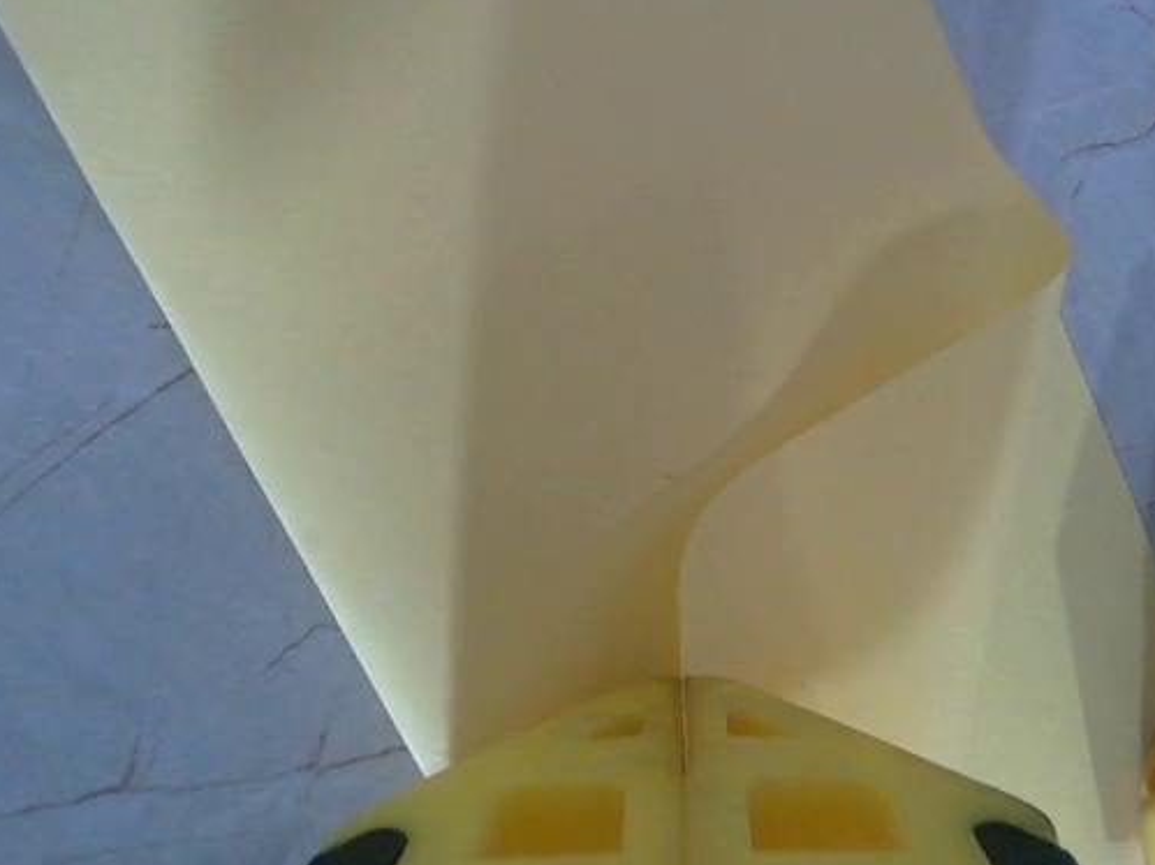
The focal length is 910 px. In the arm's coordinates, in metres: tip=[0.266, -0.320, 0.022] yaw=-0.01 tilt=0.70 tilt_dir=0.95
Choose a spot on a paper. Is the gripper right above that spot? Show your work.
Paper: at (531, 246)
Where the gripper would land: (672, 723)
Error right in the picture ≈ -0.016 m
Error up in the picture ≈ 0.049 m
Picture right, in the arm's axes = (cos(yaw), sin(yaw)) = (cos(-0.01), sin(-0.01)) = (1.000, -0.010)
Picture up, in the arm's axes = (-sin(yaw), cos(yaw)) = (0.010, 1.000)
Move = error right × picture right + error up × picture up = -0.016 × (1.000, -0.010) + 0.049 × (0.010, 1.000) = (-0.016, 0.049) m
New position = tip + move = (0.266, -0.320) + (-0.016, 0.049) = (0.250, -0.271) m
Length of the move = √((-0.016)² + 0.049²) = 0.052 m
Lined up (within 0.02 m)? 0.052 ≥ 0.02, so no
